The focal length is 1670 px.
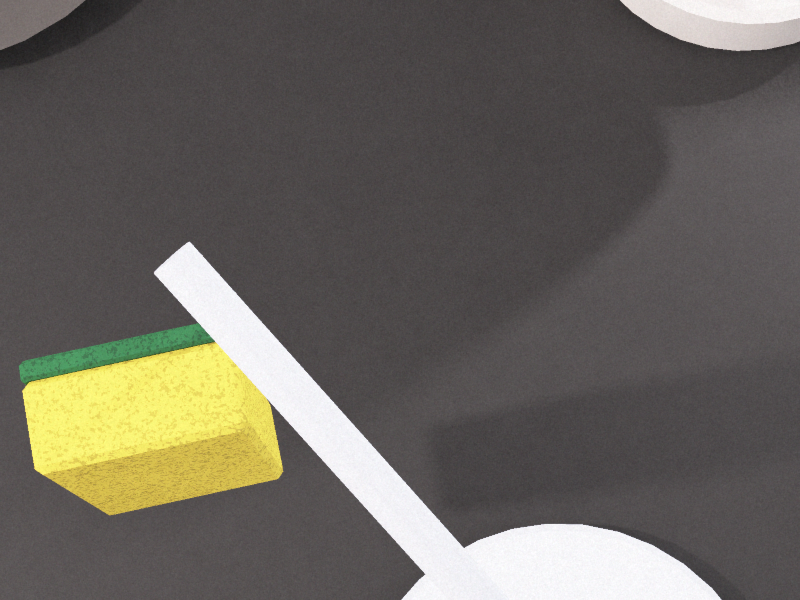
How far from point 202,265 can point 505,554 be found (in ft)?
0.843

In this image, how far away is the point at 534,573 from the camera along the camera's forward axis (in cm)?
63.1

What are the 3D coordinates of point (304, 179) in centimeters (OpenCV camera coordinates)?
(-3.9, -5.0, 68.9)

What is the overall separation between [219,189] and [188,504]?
0.131 m

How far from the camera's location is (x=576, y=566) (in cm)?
63.1

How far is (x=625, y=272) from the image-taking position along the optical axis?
26.53 inches

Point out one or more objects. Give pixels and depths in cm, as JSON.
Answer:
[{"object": "sponge", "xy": [148, 421], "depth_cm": 45.4}]

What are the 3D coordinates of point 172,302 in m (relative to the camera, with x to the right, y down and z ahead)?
(-0.092, 0.001, 0.678)

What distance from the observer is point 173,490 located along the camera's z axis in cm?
51.9

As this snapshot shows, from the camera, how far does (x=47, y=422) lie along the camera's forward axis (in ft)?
1.492

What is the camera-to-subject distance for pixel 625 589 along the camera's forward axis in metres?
0.628

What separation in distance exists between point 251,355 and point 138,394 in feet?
0.170

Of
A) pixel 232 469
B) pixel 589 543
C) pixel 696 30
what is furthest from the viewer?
pixel 696 30

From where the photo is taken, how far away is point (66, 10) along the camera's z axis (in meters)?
0.690

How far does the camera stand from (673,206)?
0.680 metres

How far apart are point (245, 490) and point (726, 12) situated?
0.269 meters

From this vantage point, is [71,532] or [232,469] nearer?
[232,469]

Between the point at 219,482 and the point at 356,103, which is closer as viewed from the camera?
the point at 219,482
